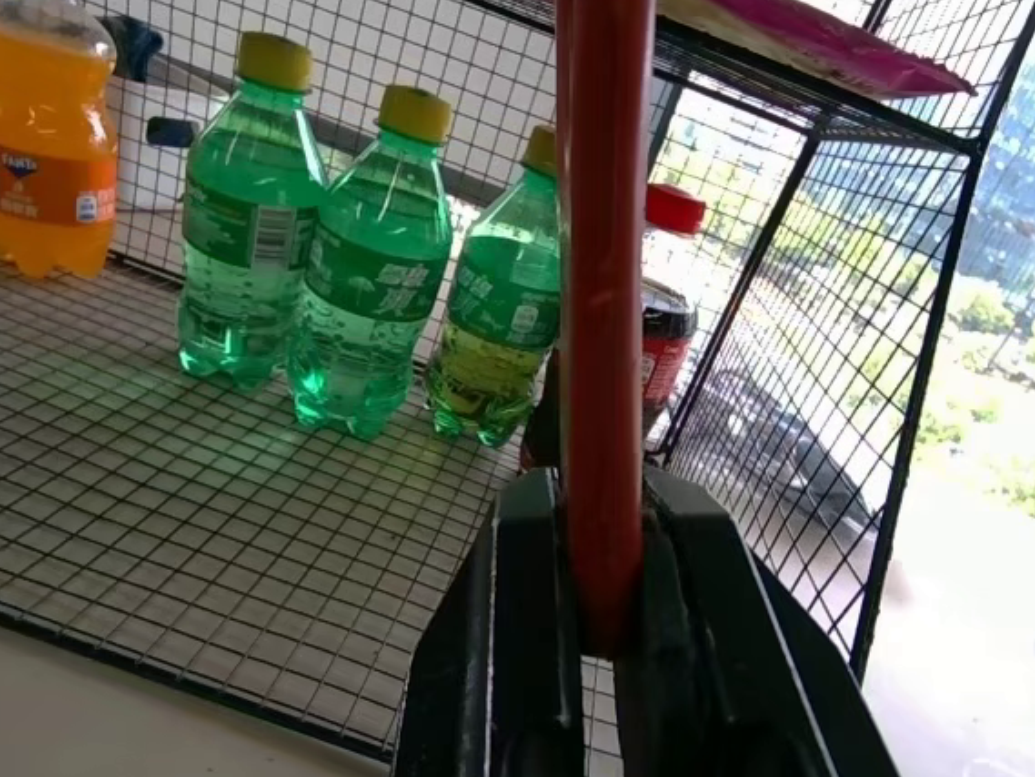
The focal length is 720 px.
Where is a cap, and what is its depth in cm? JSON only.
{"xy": [271, 60], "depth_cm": 29.4}
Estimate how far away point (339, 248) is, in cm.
30.1
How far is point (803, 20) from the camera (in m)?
0.193
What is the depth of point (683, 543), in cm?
7.4
